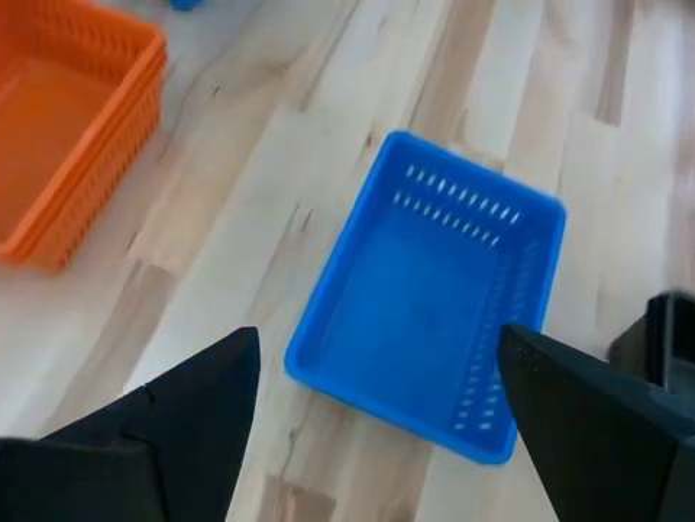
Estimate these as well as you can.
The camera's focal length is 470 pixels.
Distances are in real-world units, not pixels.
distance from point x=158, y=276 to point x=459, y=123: 25.0 centimetres
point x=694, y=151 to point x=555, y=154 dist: 13.6 centimetres
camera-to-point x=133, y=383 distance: 25.7 centimetres
